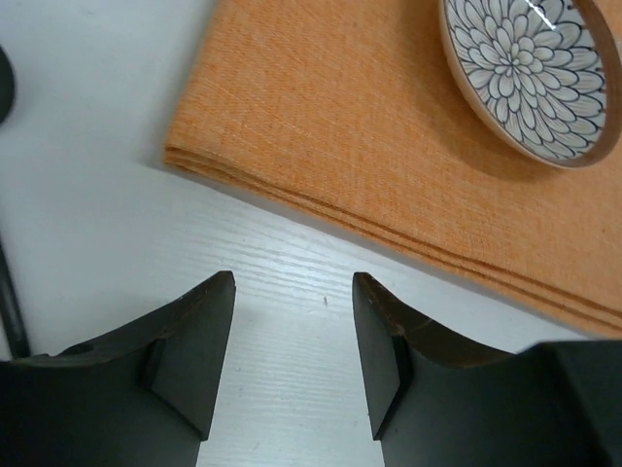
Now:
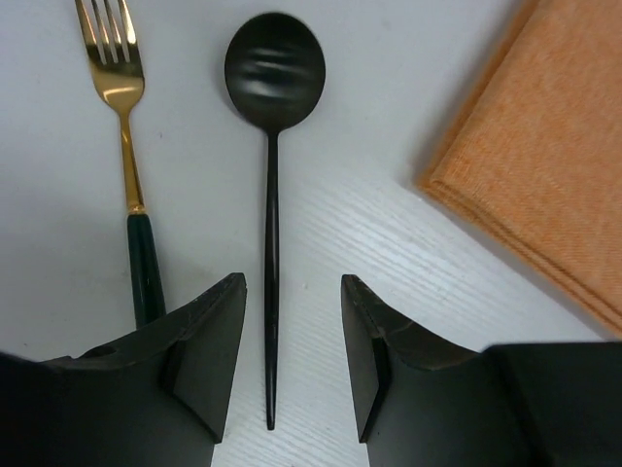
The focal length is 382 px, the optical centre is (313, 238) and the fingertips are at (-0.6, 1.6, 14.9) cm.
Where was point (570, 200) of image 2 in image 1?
[319, 142]
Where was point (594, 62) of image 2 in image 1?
[304, 21]
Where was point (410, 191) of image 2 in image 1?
[160, 169]
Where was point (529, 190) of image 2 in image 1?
[271, 139]
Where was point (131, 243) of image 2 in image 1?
out of view
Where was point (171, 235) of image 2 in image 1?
out of view
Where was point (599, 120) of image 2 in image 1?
[327, 70]
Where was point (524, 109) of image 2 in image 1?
[241, 66]
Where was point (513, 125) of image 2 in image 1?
[233, 81]
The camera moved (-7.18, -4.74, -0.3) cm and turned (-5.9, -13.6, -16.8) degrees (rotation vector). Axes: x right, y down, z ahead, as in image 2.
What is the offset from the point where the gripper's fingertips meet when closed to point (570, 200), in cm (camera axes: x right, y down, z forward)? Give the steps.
Match in image 1: (319, 142)
Lens distortion: small
Without the rotation = (319, 142) rotated by (5.9, 13.6, 16.8) degrees = (448, 114)
Parallax in x = 448 − 570 = -122 px
Pixels from centre = 448 − 313 = 135 px
Depth = (focal length × move right − pixels from centre × move ahead) ÷ parallax = (382 × (-7.18) − 135 × (-0.3)) ÷ (-122) = (-2742.76 − (-40.5)) ÷ (-122) = -2702.26 ÷ (-122) = 22.1 cm
Right of the camera ≈ 15.1 cm
Down from the camera ≈ -2.2 cm
From the fingertips = (right, down, depth) − fingertips = (15.1, -2.2, 22.1) − (-0.6, 1.6, 14.9) = (15.7, -3.8, 7.2) cm
Between the fingers? no
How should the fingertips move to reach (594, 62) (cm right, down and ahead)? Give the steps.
Match in image 1: (304, 21)
Lens distortion: small
Without the rotation = (304, 21) rotated by (5.9, 13.6, 16.8) degrees = (475, -24)
Parallax in x = 475 − 594 = -119 px
Pixels from centre = 475 − 313 = 162 px
Depth = (focal length × move right − pixels from centre × move ahead) ÷ parallax = (382 × (-7.18) − 162 × (-0.3)) ÷ (-119) = (-2742.76 − (-48.6)) ÷ (-119) = -2694.16 ÷ (-119) = 22.6 cm
Right of the camera ≈ 16.9 cm
Down from the camera ≈ -10.6 cm
From the fingertips = (right, down, depth) − fingertips = (16.9, -10.6, 22.6) − (-0.6, 1.6, 14.9) = (17.5, -12.2, 7.7) cm
Between the fingers? no
